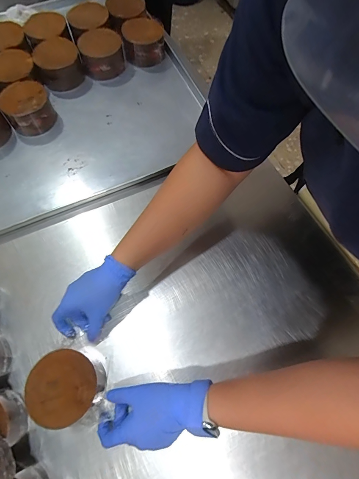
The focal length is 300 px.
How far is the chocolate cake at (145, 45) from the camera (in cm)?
71.5
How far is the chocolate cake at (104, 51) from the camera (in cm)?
69.8
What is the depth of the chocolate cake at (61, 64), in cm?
68.3
